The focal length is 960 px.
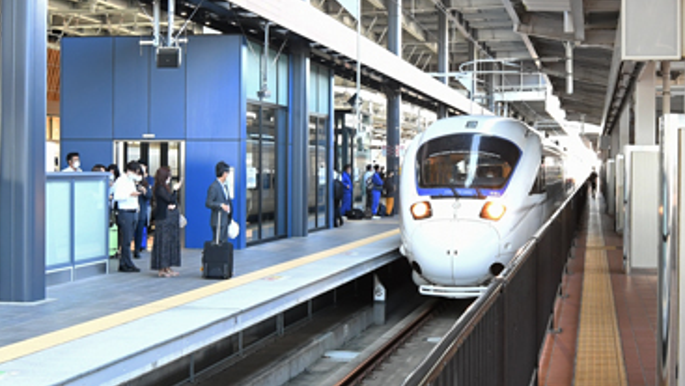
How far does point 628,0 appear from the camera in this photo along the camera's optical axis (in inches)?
275

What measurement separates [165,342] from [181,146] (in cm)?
874

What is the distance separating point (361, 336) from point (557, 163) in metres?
8.57

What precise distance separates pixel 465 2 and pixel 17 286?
2395 centimetres

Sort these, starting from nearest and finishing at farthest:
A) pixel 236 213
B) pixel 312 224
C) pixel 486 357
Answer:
pixel 486 357, pixel 236 213, pixel 312 224

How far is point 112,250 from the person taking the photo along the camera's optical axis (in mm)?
16580

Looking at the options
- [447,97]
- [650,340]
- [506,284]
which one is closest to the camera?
[506,284]

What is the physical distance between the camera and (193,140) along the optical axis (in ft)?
53.6

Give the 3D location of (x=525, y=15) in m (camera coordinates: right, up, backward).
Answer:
(3.15, 3.05, -16.23)

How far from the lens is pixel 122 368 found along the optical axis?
24.6 feet

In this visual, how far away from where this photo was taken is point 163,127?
16.4m

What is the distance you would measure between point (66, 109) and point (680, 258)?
41.2 feet

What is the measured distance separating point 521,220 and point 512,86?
91.3 ft

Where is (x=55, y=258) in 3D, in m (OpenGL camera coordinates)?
(-3.44, -0.77, -11.96)

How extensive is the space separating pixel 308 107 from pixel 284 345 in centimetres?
891

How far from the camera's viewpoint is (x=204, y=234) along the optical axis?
16636 millimetres

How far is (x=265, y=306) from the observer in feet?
34.1

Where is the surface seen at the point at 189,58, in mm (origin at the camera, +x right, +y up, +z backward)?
(-2575, 2278, -16371)

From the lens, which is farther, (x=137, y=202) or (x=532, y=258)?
(x=137, y=202)

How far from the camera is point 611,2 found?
1327 cm

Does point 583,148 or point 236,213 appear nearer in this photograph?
point 236,213

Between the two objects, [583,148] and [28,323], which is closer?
[28,323]

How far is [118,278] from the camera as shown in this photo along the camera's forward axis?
41.7ft
